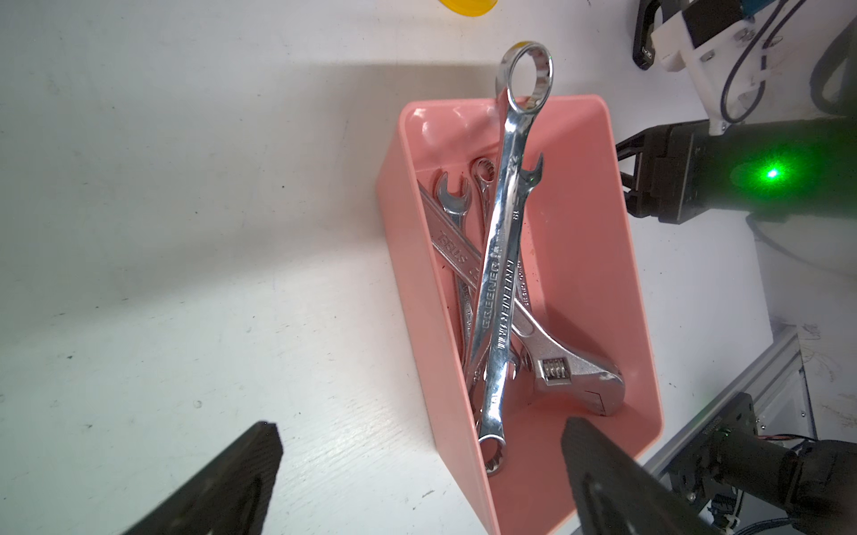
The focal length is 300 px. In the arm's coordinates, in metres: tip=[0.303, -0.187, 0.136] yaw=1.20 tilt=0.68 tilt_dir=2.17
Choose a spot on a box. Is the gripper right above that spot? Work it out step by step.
Box: at (588, 232)
Spot straight below the gripper: (349, 353)
Offset right in the picture: about 0.176 m
Offset up in the picture: about 0.083 m
Picture right, in the arm's axes = (cos(yaw), sin(yaw)) = (cos(1.20), sin(1.20)) = (0.362, 0.932)
Picture up, in the arm's axes = (-sin(yaw), cos(yaw)) = (-0.932, 0.362)
Move = offset right * picture right + offset up * picture up = 0.176 * (0.362, 0.932) + 0.083 * (-0.932, 0.362) = (-0.014, 0.194) m
New position = tip + move = (0.303, -0.187) + (-0.014, 0.194) = (0.289, 0.007) m
Length of the move = sqrt((-0.014)^2 + 0.194^2) = 0.195 m
Lined up (within 0.02 m)? 0.195 >= 0.02, so no
